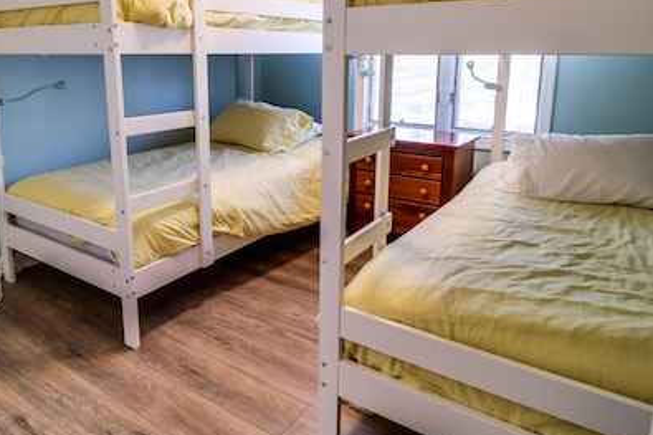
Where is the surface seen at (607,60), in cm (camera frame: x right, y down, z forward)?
(150, -85, 276)

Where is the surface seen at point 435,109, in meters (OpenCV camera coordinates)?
(0.73, -0.74, 3.41)

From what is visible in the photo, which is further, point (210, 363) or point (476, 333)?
point (210, 363)

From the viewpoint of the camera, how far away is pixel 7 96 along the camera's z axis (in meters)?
2.41

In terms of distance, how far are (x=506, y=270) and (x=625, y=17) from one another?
0.77m

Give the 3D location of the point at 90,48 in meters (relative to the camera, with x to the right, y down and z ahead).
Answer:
(-0.89, -0.63, 1.76)

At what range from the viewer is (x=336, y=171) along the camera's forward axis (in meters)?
1.31

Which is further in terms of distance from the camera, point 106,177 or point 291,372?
point 106,177

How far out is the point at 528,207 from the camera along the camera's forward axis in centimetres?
216

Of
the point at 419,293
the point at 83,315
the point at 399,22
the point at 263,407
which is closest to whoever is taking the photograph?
the point at 399,22

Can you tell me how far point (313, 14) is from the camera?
2.76 metres

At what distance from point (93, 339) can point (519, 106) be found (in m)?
2.68

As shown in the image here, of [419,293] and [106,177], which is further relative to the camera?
[106,177]

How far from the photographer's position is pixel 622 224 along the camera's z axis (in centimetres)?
200

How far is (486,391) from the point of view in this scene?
126 cm

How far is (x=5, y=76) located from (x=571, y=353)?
268 centimetres

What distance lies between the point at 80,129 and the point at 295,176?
1299 millimetres

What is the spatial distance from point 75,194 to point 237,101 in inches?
63.5

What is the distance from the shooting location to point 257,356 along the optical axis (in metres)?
2.04

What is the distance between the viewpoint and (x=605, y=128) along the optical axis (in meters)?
2.86

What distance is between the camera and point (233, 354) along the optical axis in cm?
204

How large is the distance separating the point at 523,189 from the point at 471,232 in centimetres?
66

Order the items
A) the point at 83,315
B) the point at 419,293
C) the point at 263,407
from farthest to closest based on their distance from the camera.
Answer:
the point at 83,315 → the point at 263,407 → the point at 419,293
